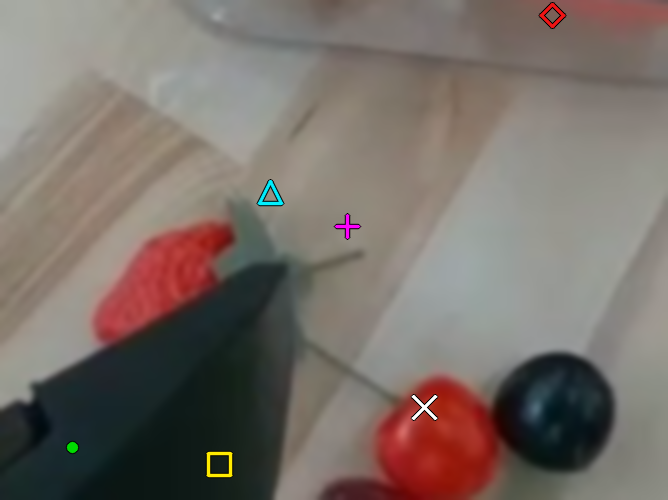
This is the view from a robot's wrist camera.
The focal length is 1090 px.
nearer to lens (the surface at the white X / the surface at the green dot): surface at the green dot
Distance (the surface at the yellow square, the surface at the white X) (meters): 0.144
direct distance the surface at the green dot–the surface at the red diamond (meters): 0.211
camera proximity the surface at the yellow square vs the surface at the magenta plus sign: surface at the yellow square
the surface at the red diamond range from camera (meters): 0.258
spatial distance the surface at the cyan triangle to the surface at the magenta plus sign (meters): 0.019
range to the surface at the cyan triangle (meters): 0.247
